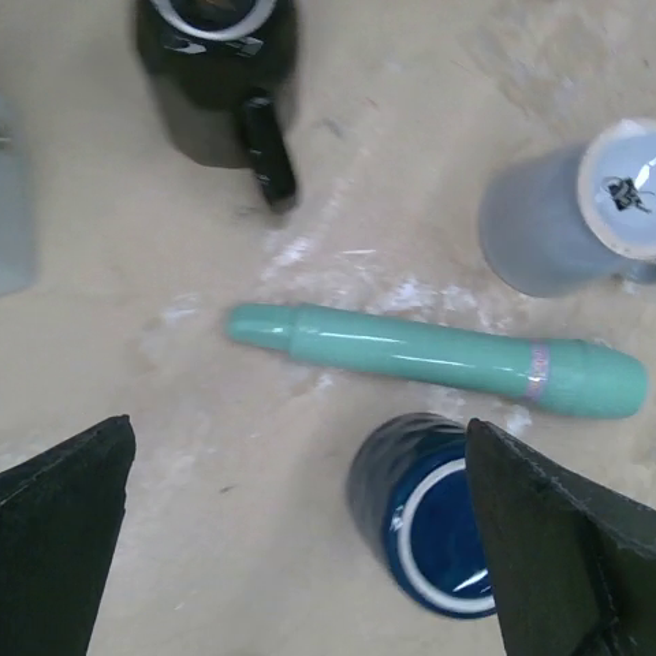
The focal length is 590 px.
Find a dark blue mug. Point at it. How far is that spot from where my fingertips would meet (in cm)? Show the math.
Where the fingertips would meet: pixel (298, 429), depth ~ 14.8 cm
Dark blue mug: pixel (407, 491), depth ~ 26.7 cm
Forward = object depth - fingertip depth = 26.7 - 14.8 = 11.9 cm
Right of the fingertips ~ 4.3 cm
Down from the fingertips ~ 4.8 cm
Straight-line distance = sqrt(forward**2 + right**2 + down**2) = sqrt(11.9**2 + 4.3**2 + 4.8**2) = 13.5 cm
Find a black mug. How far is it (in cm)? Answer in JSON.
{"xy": [213, 44], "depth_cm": 24.1}
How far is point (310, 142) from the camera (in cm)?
35.1
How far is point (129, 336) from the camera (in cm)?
33.6
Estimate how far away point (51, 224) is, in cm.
33.2
